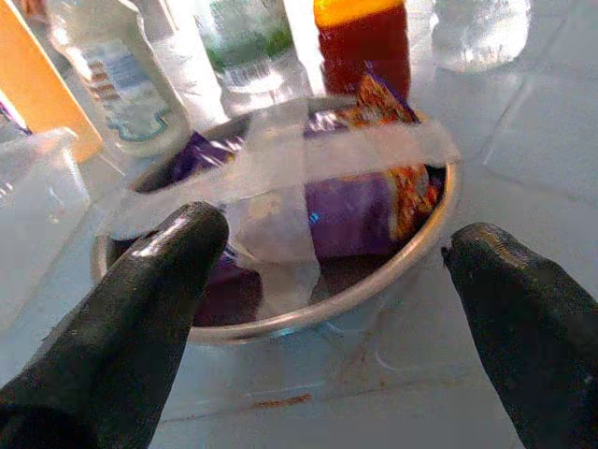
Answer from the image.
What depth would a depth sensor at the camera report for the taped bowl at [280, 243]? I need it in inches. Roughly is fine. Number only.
6
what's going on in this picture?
a gripper's two dark fingers are reaching toward a metal bowl of shiny snack-style packets with tape crossed over the top, with several bottles standing behind it.
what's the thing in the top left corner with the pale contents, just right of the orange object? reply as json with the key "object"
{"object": "bottle"}
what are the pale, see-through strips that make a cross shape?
they're strips of tape.
